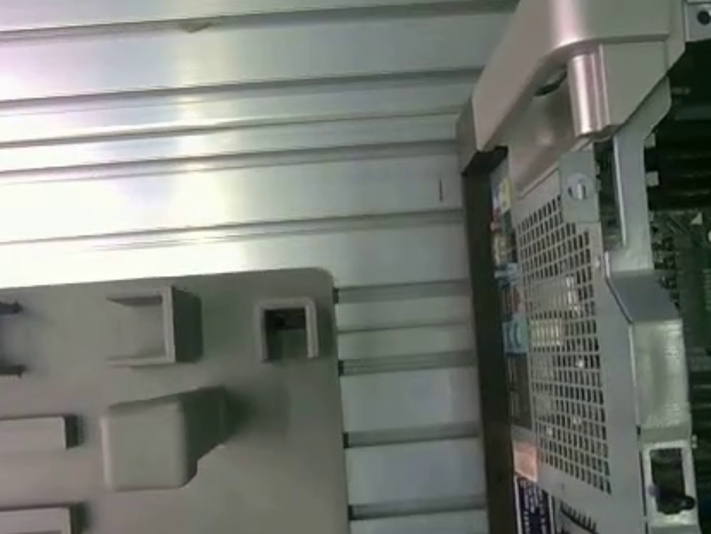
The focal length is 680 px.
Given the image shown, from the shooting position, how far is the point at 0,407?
35.4 centimetres

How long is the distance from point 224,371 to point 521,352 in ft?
0.51

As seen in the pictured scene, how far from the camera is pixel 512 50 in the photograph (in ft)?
0.87

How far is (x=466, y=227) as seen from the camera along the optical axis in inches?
14.44

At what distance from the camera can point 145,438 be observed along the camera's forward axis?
222 millimetres

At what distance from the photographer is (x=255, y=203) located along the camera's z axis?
381 mm

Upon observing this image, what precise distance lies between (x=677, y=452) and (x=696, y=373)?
0.572 ft

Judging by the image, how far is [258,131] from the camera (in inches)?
15.21

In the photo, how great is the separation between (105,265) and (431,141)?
0.634 ft

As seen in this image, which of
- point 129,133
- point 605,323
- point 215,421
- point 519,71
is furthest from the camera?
point 129,133

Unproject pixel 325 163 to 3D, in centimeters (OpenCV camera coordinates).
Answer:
(-1.7, -5.7, 38.5)

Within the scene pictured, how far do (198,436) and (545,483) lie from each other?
157 mm

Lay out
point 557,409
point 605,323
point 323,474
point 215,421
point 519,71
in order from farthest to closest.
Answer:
point 323,474 → point 215,421 → point 557,409 → point 519,71 → point 605,323

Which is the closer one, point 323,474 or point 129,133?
point 323,474

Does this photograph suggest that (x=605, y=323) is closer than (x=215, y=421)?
Yes

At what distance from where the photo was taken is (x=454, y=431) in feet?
1.21

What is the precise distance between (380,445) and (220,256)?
0.14 meters

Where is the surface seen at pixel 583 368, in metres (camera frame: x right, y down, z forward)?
(0.084, 0.037, 0.249)

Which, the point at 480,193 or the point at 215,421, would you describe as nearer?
the point at 215,421

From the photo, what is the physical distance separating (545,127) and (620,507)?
5.66 inches

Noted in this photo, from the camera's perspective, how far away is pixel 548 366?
11.42 inches

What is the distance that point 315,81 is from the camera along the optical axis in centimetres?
39.1

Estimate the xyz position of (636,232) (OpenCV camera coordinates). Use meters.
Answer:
(0.093, -0.011, 0.228)
